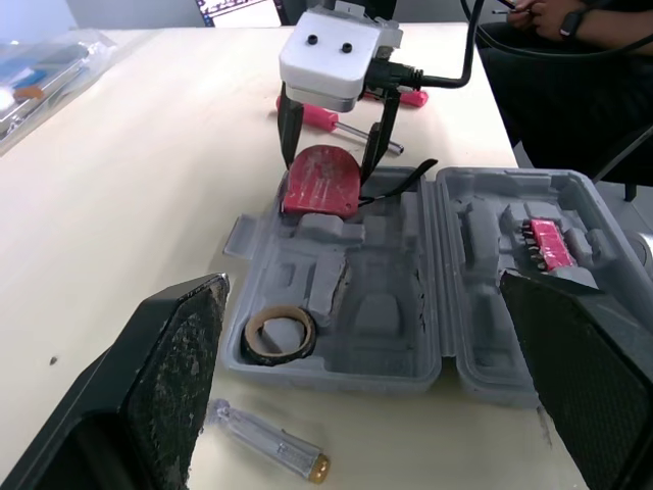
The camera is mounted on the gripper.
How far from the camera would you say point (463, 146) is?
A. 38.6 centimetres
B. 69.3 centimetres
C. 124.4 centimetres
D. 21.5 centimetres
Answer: A
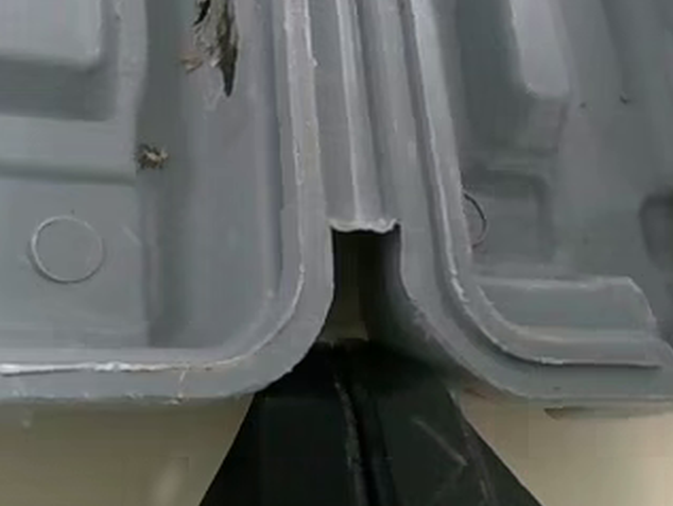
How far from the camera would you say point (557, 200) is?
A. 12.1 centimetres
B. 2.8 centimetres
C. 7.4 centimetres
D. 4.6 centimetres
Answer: A
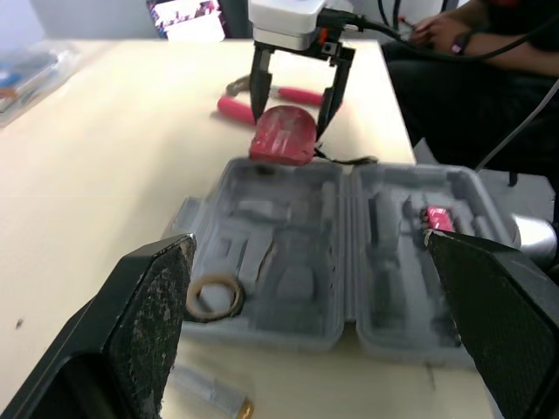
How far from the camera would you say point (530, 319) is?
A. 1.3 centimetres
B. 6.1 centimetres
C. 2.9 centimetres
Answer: B
